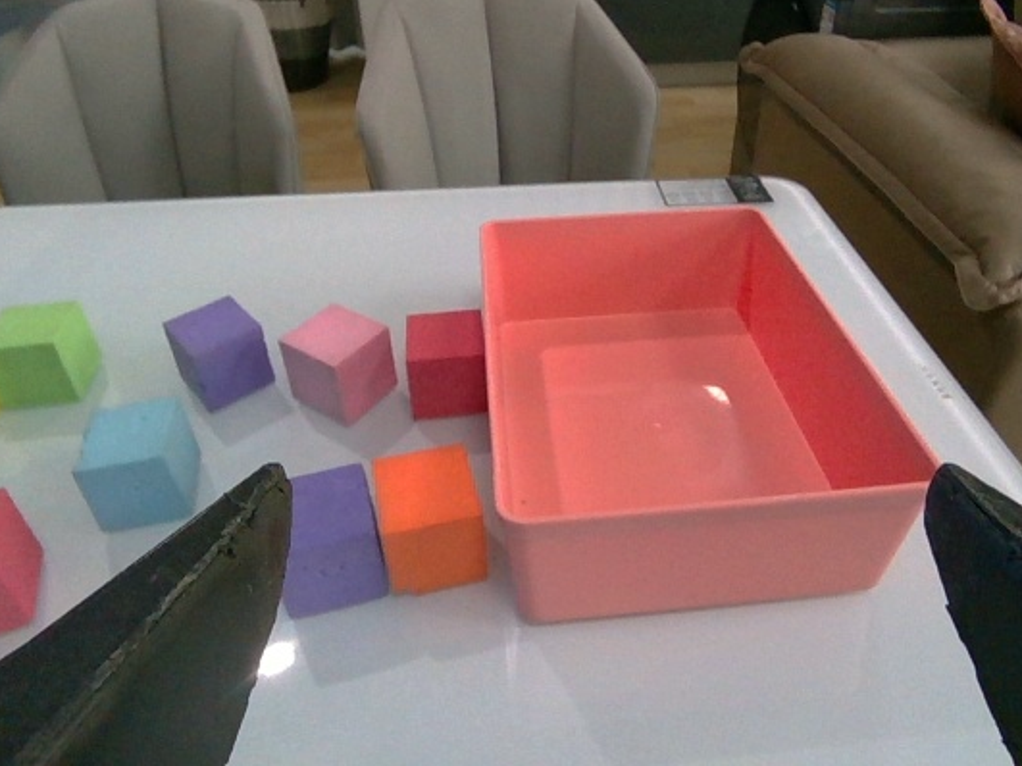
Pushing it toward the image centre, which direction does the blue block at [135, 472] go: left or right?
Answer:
right
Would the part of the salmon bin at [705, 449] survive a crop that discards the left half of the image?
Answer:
yes
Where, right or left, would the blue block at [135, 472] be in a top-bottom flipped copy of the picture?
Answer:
left
